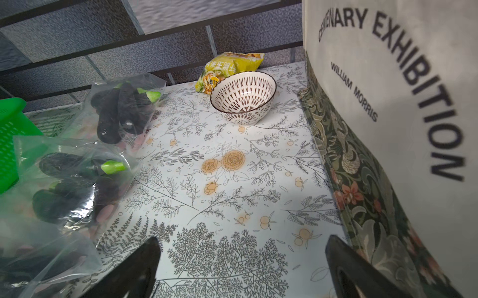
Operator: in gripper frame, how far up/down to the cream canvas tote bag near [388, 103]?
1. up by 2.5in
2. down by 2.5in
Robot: 1
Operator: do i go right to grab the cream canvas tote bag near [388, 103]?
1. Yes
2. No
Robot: 1
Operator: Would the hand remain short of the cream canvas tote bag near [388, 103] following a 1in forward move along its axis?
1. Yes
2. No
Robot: 1
